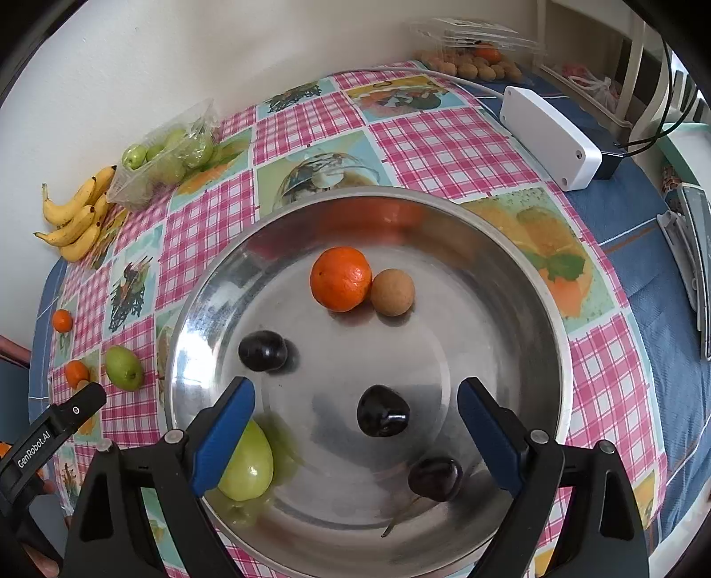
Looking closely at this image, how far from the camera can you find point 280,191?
0.727 ft

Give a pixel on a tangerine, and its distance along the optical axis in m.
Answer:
(341, 278), 0.144 m

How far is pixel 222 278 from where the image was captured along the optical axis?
16.8 centimetres

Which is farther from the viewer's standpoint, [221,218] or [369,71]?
[369,71]

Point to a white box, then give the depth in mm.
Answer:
(551,138), 152 mm

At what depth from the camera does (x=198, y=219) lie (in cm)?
23.6

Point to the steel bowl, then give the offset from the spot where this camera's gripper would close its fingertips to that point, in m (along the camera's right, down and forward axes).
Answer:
[467, 311], offset (0.065, -0.033, 0.022)

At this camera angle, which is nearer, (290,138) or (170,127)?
(290,138)

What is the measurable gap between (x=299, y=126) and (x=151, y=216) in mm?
220

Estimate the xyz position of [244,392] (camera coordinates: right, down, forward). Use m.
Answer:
(-0.045, 0.036, 0.101)

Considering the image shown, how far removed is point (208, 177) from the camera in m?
0.260

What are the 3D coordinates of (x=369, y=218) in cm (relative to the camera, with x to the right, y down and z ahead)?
(1.0, -5.5, 16.7)

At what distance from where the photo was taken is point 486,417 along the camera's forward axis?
81mm

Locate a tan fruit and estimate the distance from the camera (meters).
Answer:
(392, 293), 0.146 meters

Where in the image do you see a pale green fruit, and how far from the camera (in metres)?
(247, 466), 0.117 metres

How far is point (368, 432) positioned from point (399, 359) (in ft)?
0.152

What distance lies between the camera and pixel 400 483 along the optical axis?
12.6 cm

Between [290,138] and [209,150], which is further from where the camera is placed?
[209,150]

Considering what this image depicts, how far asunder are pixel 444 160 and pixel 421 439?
211 millimetres

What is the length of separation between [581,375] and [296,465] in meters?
0.184

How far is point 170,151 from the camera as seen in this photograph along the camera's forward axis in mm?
230

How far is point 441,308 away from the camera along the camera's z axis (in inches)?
6.13
